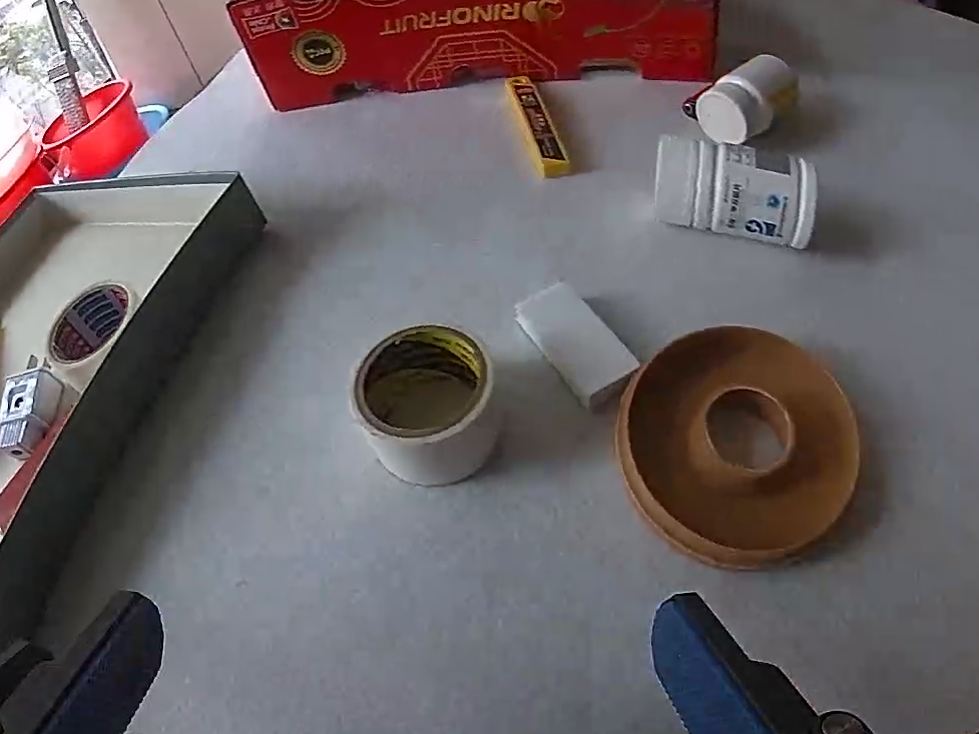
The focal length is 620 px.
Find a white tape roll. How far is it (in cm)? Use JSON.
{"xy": [425, 404], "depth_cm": 22.4}
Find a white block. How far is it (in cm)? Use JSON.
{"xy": [563, 327], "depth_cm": 21.4}
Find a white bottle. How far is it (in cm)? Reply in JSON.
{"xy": [742, 191], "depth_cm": 20.3}
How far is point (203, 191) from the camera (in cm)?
29.4
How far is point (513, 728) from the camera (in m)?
0.160
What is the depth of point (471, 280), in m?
0.251
